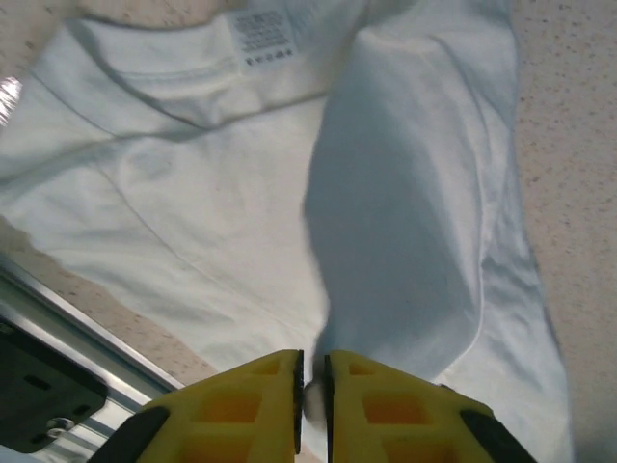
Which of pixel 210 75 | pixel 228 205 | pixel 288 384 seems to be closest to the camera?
pixel 288 384

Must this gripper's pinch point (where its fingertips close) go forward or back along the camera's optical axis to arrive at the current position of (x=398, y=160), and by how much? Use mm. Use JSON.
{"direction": "forward", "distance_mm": 110}

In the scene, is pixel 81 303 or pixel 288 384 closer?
pixel 288 384

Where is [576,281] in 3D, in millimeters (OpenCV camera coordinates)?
(243, 46, 338)

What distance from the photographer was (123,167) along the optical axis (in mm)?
193

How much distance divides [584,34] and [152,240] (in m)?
0.289

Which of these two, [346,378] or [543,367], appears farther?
[543,367]

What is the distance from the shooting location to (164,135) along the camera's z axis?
0.627 ft

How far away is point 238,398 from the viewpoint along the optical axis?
70mm

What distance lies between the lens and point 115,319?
9.15 inches

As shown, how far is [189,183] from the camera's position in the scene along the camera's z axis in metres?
0.206

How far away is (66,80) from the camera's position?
0.170 m

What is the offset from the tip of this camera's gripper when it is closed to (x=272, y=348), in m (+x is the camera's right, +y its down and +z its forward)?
(-0.028, 0.053, 0.184)

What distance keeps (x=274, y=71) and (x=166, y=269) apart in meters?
0.129

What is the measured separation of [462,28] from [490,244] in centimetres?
15.0

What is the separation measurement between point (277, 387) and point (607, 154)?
0.322m

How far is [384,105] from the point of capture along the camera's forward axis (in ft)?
0.653

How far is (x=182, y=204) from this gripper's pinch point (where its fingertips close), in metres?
0.146

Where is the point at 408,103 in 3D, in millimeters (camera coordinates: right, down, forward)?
(55, -70, 204)

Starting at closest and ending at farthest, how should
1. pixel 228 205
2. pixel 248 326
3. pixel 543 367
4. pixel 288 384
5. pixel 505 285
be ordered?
pixel 288 384, pixel 228 205, pixel 248 326, pixel 505 285, pixel 543 367

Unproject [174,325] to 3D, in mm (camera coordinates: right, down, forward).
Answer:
(-88, 62, 246)

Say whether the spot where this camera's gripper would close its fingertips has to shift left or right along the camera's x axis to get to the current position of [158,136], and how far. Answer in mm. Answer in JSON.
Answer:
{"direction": "left", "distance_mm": 78}

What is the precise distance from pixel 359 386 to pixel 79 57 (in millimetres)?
183

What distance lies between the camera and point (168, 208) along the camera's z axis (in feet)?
0.687

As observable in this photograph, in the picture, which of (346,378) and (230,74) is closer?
(346,378)

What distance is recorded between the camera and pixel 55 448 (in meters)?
0.266

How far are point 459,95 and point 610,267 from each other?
255 millimetres
